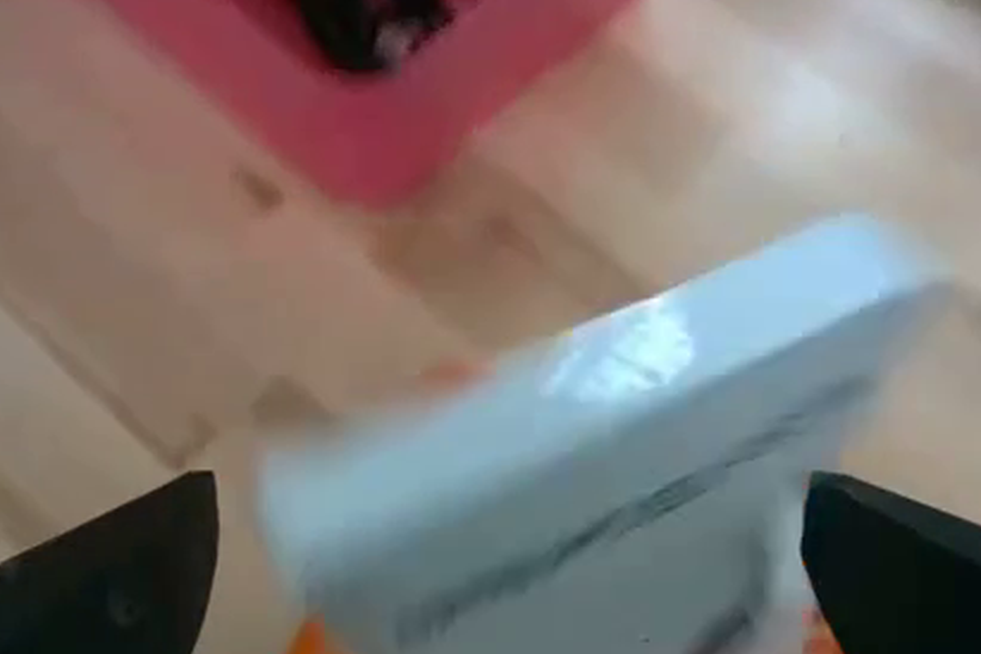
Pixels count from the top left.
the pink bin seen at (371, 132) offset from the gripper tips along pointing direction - 14 cm
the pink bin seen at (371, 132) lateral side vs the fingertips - Left
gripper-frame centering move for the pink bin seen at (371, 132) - Left by 3 cm; up by 5 cm
